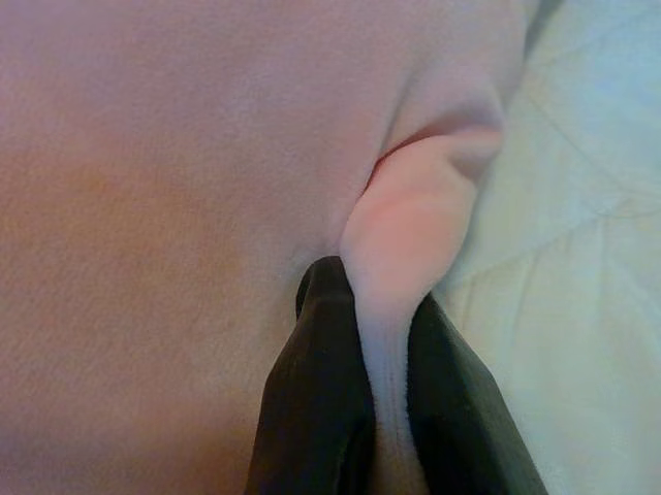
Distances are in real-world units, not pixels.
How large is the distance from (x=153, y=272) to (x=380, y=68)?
0.206 ft

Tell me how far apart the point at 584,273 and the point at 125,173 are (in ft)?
0.396

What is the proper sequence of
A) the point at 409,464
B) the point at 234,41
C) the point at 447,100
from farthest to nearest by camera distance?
the point at 447,100, the point at 234,41, the point at 409,464

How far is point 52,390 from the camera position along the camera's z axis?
6.9cm

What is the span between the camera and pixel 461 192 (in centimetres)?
9.4

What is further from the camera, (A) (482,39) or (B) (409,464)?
(A) (482,39)

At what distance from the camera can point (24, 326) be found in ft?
0.226

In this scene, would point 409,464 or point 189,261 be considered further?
point 189,261

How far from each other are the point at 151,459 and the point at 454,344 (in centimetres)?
5.7

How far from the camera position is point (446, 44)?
97 mm

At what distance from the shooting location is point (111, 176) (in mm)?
76

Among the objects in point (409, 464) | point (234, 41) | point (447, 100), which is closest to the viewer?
point (409, 464)

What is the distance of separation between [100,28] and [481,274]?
102 mm

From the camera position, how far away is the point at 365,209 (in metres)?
0.087

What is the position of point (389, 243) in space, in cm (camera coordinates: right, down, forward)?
(1.1, 0.0, 7.8)

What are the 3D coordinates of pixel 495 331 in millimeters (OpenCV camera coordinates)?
(43, 22, 108)

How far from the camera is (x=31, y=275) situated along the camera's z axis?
70mm

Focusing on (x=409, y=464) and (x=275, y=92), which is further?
(x=275, y=92)

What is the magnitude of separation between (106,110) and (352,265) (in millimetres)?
52

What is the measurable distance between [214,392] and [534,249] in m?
0.095

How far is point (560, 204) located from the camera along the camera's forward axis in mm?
131

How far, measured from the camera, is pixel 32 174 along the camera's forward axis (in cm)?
7.1

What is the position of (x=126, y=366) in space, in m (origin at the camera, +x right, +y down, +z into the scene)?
(-0.036, 0.021, 0.075)
